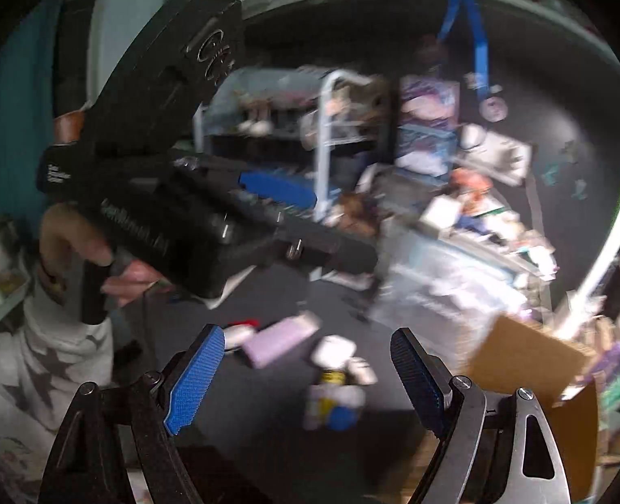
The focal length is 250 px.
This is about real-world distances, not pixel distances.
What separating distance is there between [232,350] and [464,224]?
1.318 feet

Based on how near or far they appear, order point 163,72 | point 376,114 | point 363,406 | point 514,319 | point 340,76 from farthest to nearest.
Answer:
point 376,114, point 340,76, point 363,406, point 514,319, point 163,72

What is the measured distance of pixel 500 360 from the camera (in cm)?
17.5

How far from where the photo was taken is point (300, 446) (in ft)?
0.727

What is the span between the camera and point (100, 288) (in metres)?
0.116

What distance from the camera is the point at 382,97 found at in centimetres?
45.8

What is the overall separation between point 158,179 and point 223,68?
0.314ft

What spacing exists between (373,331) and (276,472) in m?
0.255

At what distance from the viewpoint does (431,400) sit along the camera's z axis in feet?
0.224

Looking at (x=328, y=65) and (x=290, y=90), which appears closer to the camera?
(x=290, y=90)

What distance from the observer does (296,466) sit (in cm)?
19.9

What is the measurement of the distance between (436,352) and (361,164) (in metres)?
0.362

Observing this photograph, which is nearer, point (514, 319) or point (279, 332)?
point (514, 319)

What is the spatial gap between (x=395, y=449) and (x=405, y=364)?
0.745ft

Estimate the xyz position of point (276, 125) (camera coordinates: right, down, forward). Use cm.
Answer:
(-5.5, -21.6, 38.4)

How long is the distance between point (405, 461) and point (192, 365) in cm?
28.2

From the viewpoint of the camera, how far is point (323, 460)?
208 mm

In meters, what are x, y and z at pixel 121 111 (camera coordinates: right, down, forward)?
(-0.072, -0.056, 0.064)

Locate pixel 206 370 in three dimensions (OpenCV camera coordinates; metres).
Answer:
(-0.043, 0.049, 0.089)

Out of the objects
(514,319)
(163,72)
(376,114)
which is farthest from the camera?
(376,114)

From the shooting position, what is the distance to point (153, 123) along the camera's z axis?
81 mm

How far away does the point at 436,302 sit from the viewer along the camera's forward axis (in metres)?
0.341

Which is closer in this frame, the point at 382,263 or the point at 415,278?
the point at 415,278
